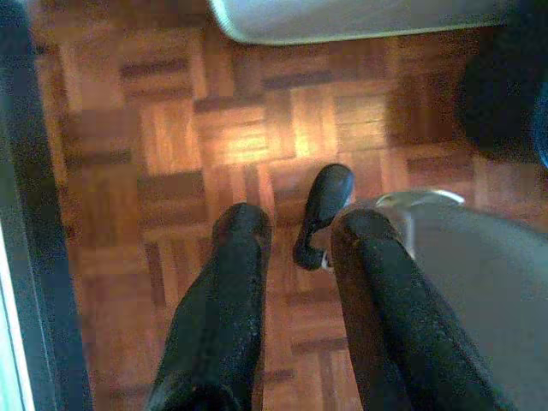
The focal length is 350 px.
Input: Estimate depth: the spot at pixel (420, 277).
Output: 6.8 cm
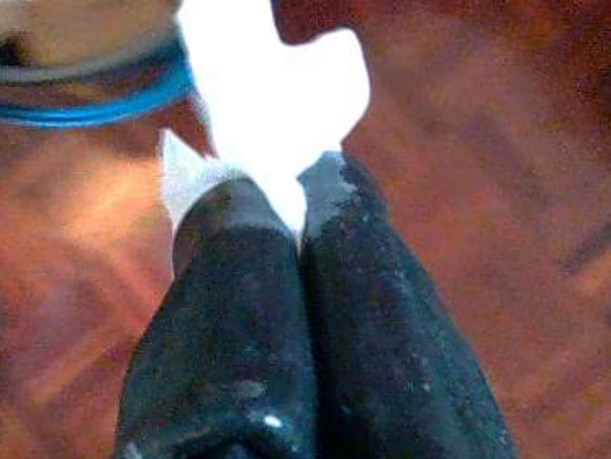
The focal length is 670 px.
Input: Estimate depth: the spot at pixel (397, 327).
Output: 5.9 cm
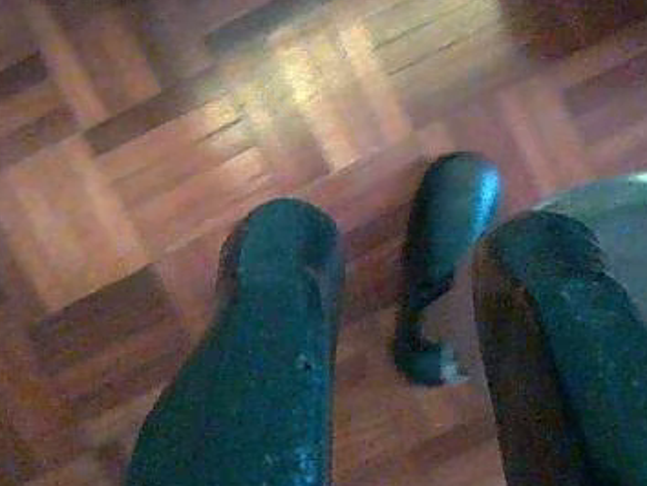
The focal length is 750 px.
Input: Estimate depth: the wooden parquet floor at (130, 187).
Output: 65.6 cm
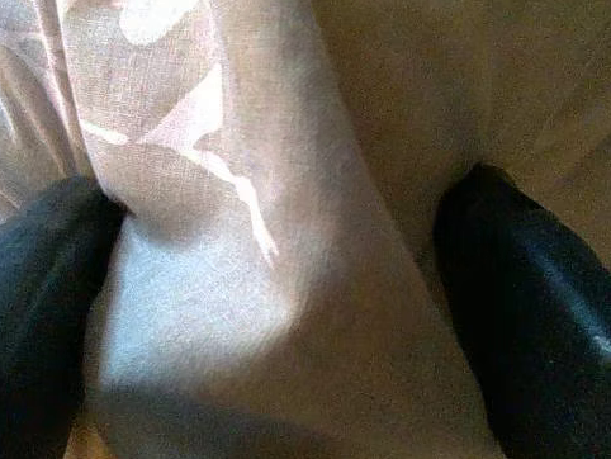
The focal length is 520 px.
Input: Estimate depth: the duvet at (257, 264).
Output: 6.1 cm
